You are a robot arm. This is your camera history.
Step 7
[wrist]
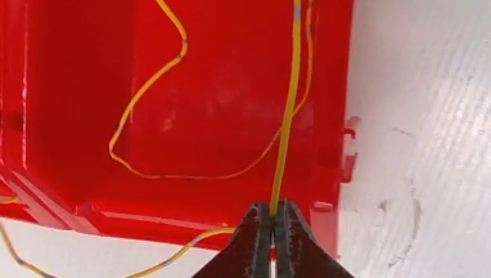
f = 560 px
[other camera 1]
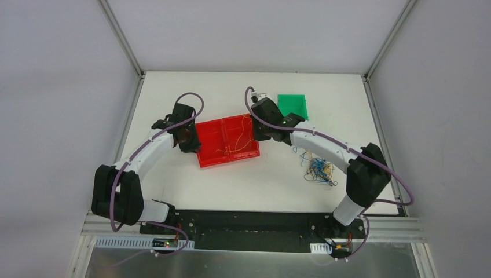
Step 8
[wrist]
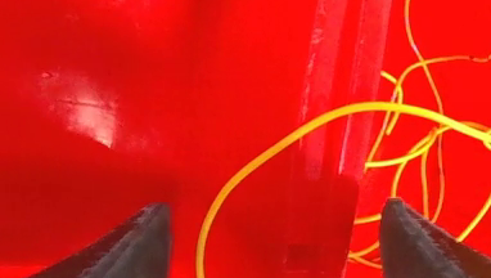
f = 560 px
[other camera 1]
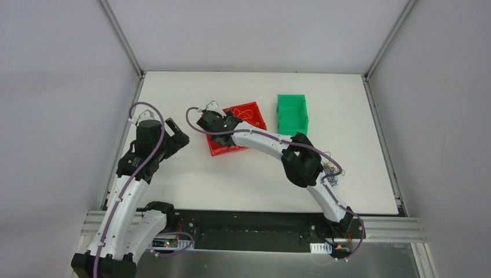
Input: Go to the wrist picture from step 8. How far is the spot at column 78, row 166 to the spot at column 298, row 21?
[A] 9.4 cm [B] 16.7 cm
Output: [A] 9.4 cm
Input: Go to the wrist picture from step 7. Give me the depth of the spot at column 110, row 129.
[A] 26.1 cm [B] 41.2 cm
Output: [A] 26.1 cm
